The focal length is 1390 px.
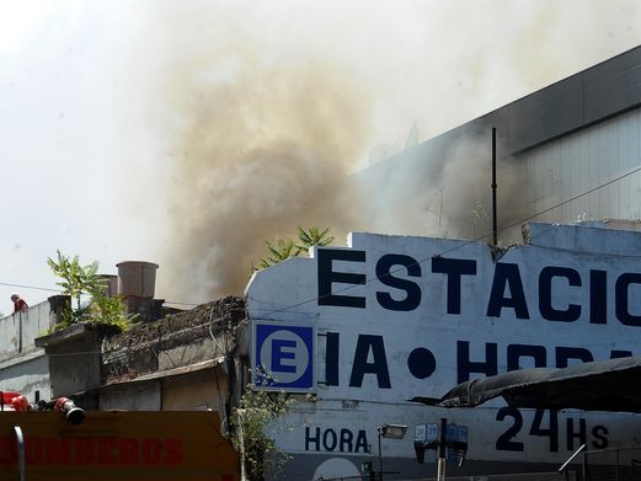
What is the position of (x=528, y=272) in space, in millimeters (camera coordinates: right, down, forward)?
(4267, 657, 28474)

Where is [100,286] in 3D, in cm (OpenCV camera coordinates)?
(-565, 117, 3568)

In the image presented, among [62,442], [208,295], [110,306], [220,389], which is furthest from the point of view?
[208,295]

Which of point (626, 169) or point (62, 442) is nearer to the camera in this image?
point (62, 442)

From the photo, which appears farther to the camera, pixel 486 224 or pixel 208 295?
pixel 486 224

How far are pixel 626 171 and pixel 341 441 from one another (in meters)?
24.4

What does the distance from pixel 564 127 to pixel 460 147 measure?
664cm

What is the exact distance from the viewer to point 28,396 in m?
37.2

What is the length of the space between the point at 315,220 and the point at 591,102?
1077 centimetres

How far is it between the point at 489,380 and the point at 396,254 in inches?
175

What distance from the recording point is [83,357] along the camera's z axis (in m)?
33.7

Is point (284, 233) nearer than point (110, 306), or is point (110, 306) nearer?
point (110, 306)

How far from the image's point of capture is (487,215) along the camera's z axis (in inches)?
2139

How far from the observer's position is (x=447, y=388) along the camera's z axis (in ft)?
90.1

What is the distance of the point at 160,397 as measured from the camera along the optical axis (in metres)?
29.3

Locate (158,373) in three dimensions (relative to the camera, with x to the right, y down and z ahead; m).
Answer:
(-3.44, 2.82, 29.51)

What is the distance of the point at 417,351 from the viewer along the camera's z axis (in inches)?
1080

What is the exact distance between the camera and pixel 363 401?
26.7 metres

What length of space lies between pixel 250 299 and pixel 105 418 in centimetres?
1585

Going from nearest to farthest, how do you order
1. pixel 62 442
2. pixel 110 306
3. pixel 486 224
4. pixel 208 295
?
pixel 62 442 < pixel 110 306 < pixel 208 295 < pixel 486 224

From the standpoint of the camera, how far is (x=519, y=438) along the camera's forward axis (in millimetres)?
27697

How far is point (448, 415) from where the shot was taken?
2738cm

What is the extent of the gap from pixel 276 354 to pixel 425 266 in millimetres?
3653
